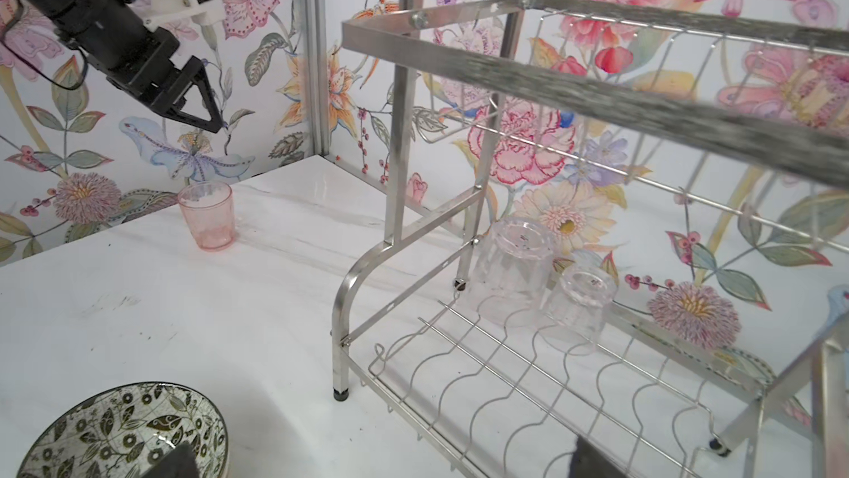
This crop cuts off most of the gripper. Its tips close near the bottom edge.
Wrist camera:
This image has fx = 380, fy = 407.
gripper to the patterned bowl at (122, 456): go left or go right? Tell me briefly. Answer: The patterned bowl at (122, 456) lies to the gripper's left.
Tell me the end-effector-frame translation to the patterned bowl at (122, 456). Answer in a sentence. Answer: Move 19.4 cm to the left, 17.5 cm down and 13.2 cm forward.
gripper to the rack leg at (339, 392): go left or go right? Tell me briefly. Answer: The rack leg at (339, 392) lies to the gripper's left.
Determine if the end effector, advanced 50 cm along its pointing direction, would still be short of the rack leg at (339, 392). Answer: no
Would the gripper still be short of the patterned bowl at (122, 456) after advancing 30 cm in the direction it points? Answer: no
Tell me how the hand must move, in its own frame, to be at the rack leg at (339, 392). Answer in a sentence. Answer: You'd move 3.8 cm to the left, 21.2 cm down and 22.6 cm forward.
